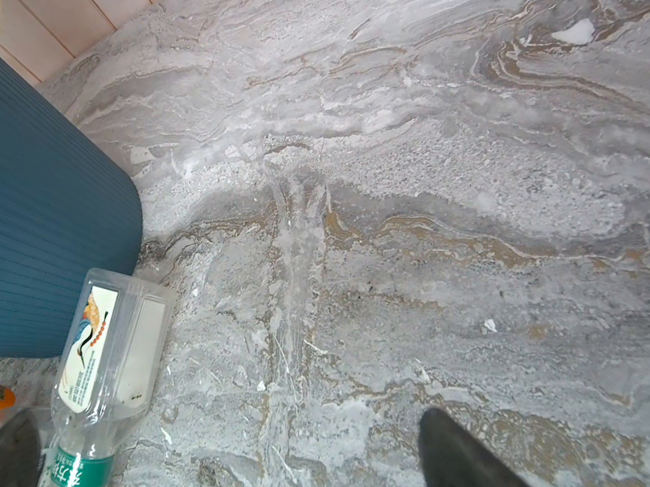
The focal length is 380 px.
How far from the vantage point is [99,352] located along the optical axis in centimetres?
23.1

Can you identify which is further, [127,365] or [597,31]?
[597,31]

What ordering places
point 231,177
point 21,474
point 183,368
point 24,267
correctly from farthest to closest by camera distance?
point 231,177 > point 183,368 > point 24,267 > point 21,474

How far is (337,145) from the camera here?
31.0cm

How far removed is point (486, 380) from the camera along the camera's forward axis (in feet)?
0.797

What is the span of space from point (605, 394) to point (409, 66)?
225mm

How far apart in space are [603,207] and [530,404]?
0.110 meters

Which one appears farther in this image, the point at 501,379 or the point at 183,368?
the point at 183,368

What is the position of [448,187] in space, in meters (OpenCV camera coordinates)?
(0.077, -0.036, 0.280)

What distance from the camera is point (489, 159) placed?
11.05 inches

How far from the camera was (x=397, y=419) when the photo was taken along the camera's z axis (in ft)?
0.803

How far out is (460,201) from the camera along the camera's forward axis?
27.6cm

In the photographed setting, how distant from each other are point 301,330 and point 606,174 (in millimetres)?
196

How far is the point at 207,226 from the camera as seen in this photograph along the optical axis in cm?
31.4

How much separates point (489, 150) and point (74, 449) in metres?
0.330

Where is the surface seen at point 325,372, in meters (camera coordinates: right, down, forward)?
(-0.003, 0.077, 0.259)

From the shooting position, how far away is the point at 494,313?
25.3 cm

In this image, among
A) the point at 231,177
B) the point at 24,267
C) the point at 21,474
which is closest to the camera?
the point at 21,474

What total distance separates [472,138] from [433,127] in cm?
2.6

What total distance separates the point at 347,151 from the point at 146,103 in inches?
9.34

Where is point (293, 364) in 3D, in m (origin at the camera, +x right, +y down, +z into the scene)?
(-0.024, 0.076, 0.265)

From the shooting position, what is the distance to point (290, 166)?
314 millimetres

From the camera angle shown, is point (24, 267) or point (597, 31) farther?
point (597, 31)
